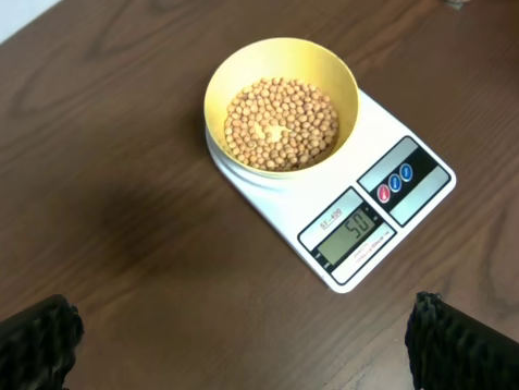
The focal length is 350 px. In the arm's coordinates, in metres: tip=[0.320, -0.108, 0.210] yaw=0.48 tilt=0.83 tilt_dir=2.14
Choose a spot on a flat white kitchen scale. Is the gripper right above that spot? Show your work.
Flat white kitchen scale: at (304, 205)
Spot straight below the gripper: (267, 329)
Offset right in the picture ≈ 0.033 m
Offset up in the picture ≈ 0.100 m
Picture right, in the arm's axes = (cos(yaw), sin(yaw)) = (cos(0.48), sin(0.48)) = (0.887, 0.462)
Picture up, in the arm's axes = (-sin(yaw), cos(yaw)) = (-0.462, 0.887)
Move = offset right × picture right + offset up × picture up = 0.033 × (0.887, 0.462) + 0.100 × (-0.462, 0.887) = (-0.017, 0.104) m
New position = tip + move = (0.320, -0.108) + (-0.017, 0.104) = (0.303, -0.004) m
Length of the move = √((-0.017)² + 0.104²) = 0.105 m
Lined up (within 0.02 m)? 0.105 ≥ 0.02, so no
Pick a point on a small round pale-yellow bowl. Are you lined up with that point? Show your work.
Small round pale-yellow bowl: at (223, 83)
Spot straight below the gripper: (267, 329)
Offset right in the picture ≈ -0.032 m
Offset up in the picture ≈ 0.192 m
Picture right, in the arm's axes = (cos(yaw), sin(yaw)) = (cos(0.48), sin(0.48)) = (0.887, 0.462)
Picture up, in the arm's axes = (-sin(yaw), cos(yaw)) = (-0.462, 0.887)
Move = offset right × picture right + offset up × picture up = -0.032 × (0.887, 0.462) + 0.192 × (-0.462, 0.887) = (-0.117, 0.156) m
New position = tip + move = (0.320, -0.108) + (-0.117, 0.156) = (0.203, 0.048) m
Length of the move = √((-0.117)² + 0.156²) = 0.195 m
Lined up (within 0.02 m)? 0.195 ≥ 0.02, so no
